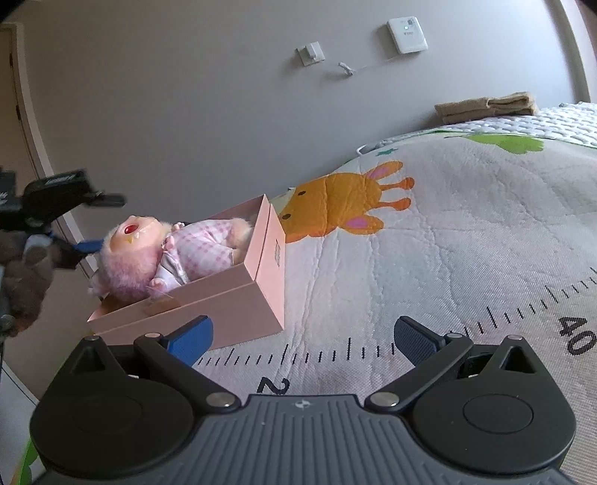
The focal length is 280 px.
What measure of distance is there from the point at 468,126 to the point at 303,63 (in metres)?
0.64

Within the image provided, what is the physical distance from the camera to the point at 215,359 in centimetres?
20.9

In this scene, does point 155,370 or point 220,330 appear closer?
point 155,370

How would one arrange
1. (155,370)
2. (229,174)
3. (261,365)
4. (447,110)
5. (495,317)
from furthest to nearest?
1. (229,174)
2. (447,110)
3. (261,365)
4. (495,317)
5. (155,370)

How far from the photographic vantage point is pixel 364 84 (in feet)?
2.95

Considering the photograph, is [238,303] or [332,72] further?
[332,72]

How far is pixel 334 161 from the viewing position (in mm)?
1045

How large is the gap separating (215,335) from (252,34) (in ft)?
3.63

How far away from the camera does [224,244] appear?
0.24 meters

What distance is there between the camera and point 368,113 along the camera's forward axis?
95.0 centimetres

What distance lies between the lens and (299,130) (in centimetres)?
99.2

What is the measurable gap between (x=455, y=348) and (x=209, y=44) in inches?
48.36

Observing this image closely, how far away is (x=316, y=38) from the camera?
814 millimetres

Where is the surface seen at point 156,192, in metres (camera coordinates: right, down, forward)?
(-0.686, -0.282, 1.105)

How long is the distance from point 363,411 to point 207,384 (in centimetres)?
3.9

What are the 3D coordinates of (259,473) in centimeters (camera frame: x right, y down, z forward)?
(-0.8, 3.7, 3.5)

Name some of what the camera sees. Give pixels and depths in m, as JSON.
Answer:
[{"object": "pink box", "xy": [209, 299], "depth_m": 0.195}]

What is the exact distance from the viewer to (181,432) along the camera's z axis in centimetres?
4.2
